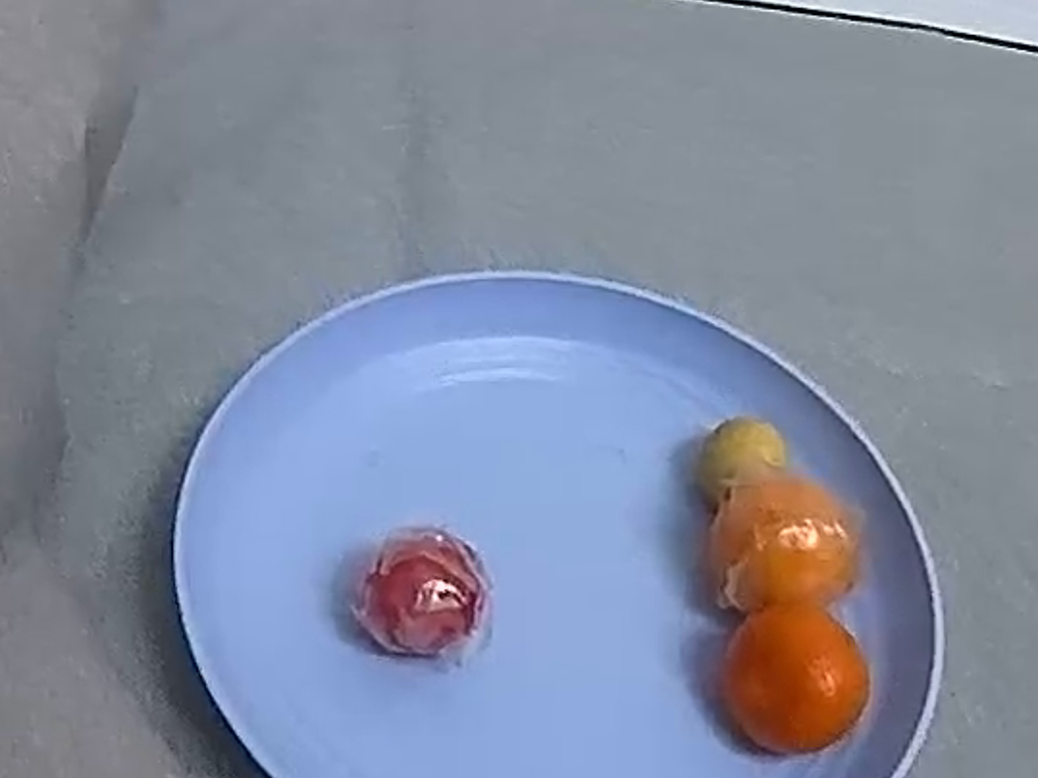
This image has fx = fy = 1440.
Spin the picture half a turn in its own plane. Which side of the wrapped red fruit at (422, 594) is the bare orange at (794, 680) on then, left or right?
left
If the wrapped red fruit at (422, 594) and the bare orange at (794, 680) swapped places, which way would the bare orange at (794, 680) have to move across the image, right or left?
left
